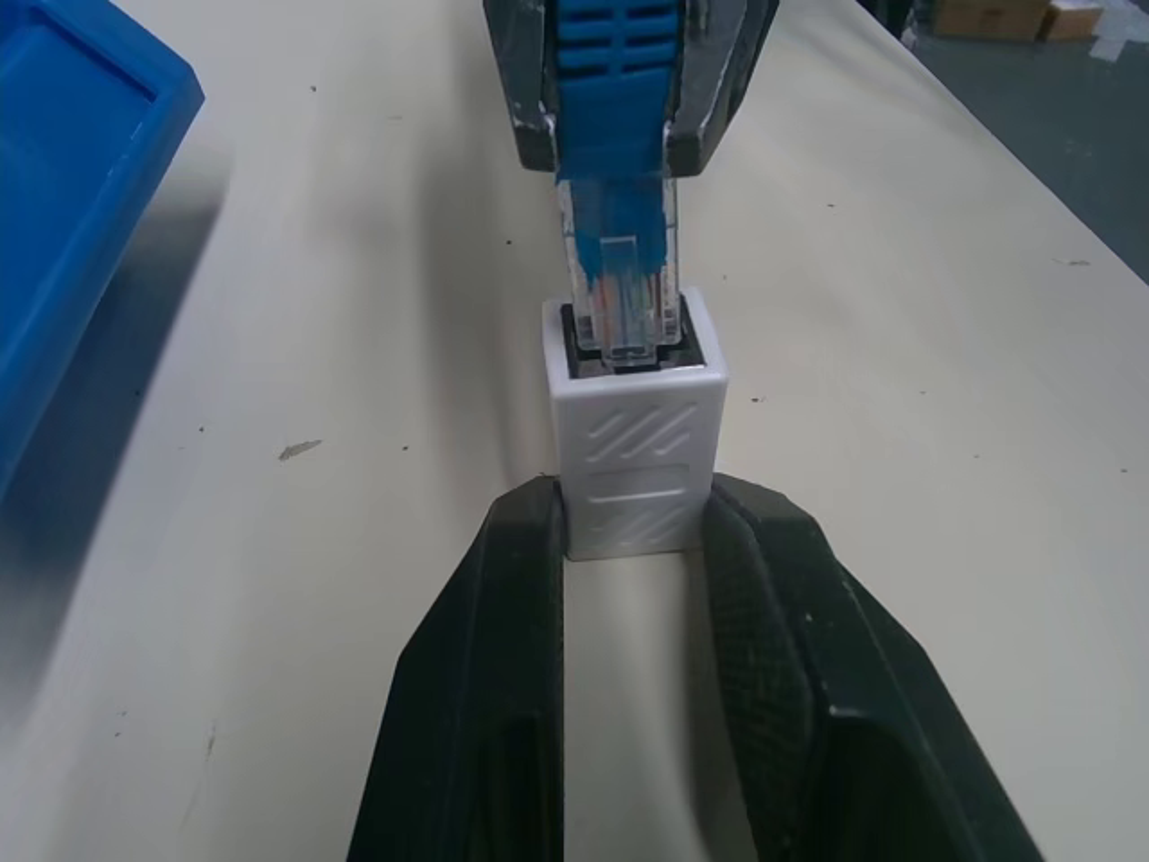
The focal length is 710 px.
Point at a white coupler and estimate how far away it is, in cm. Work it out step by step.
Pixel: (638, 431)
Endpoints: (556, 433), (720, 416)
Size in pixels = sqrt((720 - 556)^2 + (433 - 416)^2) = 165 px
Physical size ≈ 2.0 cm
Distance from the camera = focal length * physical size / size in pixels = 710 * 2.0 / 165 = 8.6 cm
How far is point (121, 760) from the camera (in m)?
0.088
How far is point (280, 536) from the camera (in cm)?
10.7
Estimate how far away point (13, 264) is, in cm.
9.3
